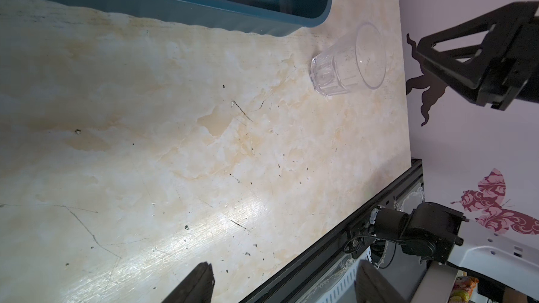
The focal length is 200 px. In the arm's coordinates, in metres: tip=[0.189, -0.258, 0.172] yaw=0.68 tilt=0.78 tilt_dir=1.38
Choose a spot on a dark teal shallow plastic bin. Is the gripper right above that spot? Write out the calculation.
Dark teal shallow plastic bin: at (202, 6)
Spot straight below the gripper: (190, 209)
Offset right in the picture ≈ -0.009 m (as if seen from straight overhead; perspective puts the point's pixel right of the landing spot)
Offset up in the picture ≈ 0.164 m
Picture right, in the arm's axes = (cos(yaw), sin(yaw)) = (cos(0.68), sin(0.68)) = (0.778, 0.629)
Picture up, in the arm's axes = (-sin(yaw), cos(yaw)) = (-0.629, 0.778)
Move = offset right · picture right + offset up · picture up = -0.009 · (0.778, 0.629) + 0.164 · (-0.629, 0.778) = (-0.110, 0.122) m
New position = tip + move = (0.189, -0.258) + (-0.110, 0.122) = (0.079, -0.136) m
Length of the move = √((-0.110)² + 0.122²) = 0.164 m
Lined up (within 0.02 m)? 0.164 ≥ 0.02, so no
